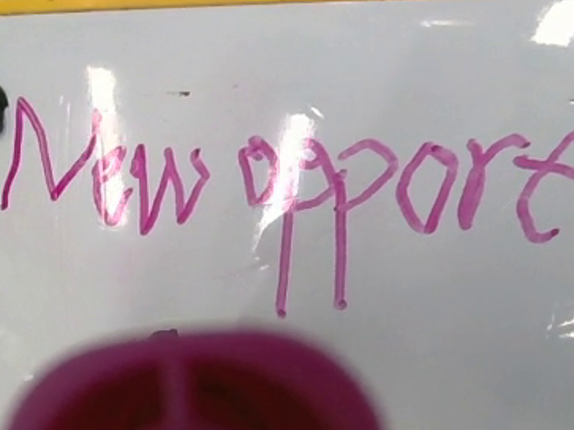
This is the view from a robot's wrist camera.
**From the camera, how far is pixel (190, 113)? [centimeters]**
about 18.0 cm

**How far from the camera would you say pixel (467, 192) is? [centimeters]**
about 16.8 cm

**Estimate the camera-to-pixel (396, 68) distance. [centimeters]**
about 16.5 cm

